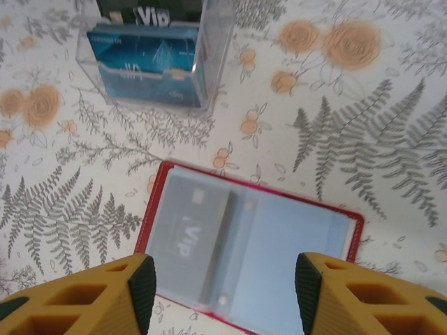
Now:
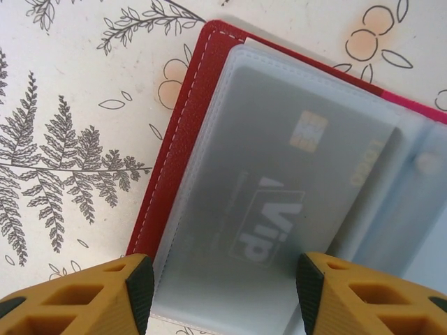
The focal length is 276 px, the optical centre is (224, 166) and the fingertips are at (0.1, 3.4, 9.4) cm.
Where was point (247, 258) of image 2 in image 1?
[181, 255]
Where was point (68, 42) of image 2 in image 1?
[115, 172]
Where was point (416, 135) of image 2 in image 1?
[241, 193]
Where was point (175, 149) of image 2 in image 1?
[151, 209]
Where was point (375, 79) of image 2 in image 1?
[226, 174]
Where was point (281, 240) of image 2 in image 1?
[194, 244]
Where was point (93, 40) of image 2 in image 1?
[124, 171]
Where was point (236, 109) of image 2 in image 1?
[171, 191]
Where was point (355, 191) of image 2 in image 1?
[220, 219]
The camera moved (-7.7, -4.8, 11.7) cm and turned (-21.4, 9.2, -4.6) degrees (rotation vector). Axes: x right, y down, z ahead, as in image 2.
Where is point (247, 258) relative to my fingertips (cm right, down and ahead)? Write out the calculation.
Match in image 1: (181, 255)
Lens distortion: small
Without the rotation = (181, 255) rotated by (21.4, -9.2, 4.6) degrees = (134, 145)
Shift in x = 134 - 247 = -113 px
Pixels from centre = 134 - 224 = -90 px
Depth = (focal length × move right - pixels from centre × move ahead) / shift = (276 × (-7.7) - (-90) × 11.7) / (-113) = (-2125.2 - (-1053)) / (-113) = -1072.2 / (-113) = 9.5 cm
Right of the camera = (x - centre x) × depth / focal length = (247 - 224) × 9.5 / 276 = 0.8 cm
Down from the camera = (y - centre y) × depth / focal length = (258 - 166) × 9.5 / 276 = 3.2 cm
From the fingertips = (right, down, depth) - fingertips = (0.8, 3.2, 9.5) - (0.1, 3.4, 9.4) = (0.7, -0.2, 0.1) cm
Between the fingers? yes
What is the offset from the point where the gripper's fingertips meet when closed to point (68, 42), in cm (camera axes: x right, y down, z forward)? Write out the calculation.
Match in image 1: (115, 172)
Lens distortion: small
Without the rotation = (115, 172) rotated by (21.4, -9.2, 4.6) degrees = (53, 48)
Shift in x = 53 - 68 = -15 px
Pixels from centre = 53 - 224 = -171 px
Depth = (focal length × move right - pixels from centre × move ahead) / shift = (276 × (-7.7) - (-171) × 11.7) / (-15) = (-2125.2 - (-2000.7)) / (-15) = -124.5 / (-15) = 8.3 cm
Right of the camera = (x - centre x) × depth / focal length = (68 - 224) × 8.3 / 276 = -4.7 cm
Down from the camera = (y - centre y) × depth / focal length = (42 - 166) × 8.3 / 276 = -3.7 cm
From the fingertips = (right, down, depth) - fingertips = (-4.7, -3.7, 8.3) - (0.1, 3.4, 9.4) = (-4.8, -7.1, -1.1) cm
Between the fingers? no
